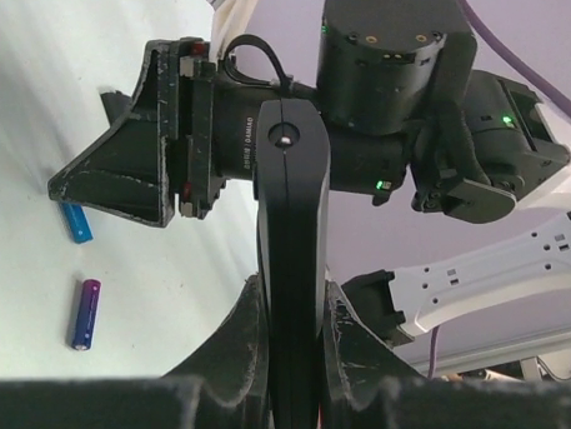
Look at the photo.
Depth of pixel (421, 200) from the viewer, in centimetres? 28.4 centimetres
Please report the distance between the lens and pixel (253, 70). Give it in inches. 31.9 inches
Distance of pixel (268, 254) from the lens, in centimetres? 9.5 centimetres
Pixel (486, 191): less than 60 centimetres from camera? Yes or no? Yes
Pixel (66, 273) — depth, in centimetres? 29.5 centimetres
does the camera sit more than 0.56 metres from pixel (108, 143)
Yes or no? No
